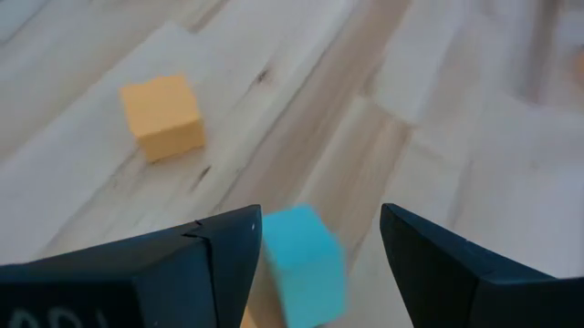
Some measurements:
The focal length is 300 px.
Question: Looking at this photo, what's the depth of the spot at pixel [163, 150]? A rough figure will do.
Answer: 150 millimeters

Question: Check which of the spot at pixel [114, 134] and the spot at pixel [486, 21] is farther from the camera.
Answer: the spot at pixel [486, 21]

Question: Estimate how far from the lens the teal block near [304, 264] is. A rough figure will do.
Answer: 131 millimeters

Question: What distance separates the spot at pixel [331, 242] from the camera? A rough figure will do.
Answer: 136 millimeters

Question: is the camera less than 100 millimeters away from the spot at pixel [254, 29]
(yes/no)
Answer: no

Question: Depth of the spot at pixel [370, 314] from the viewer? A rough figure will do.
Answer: 152 millimeters

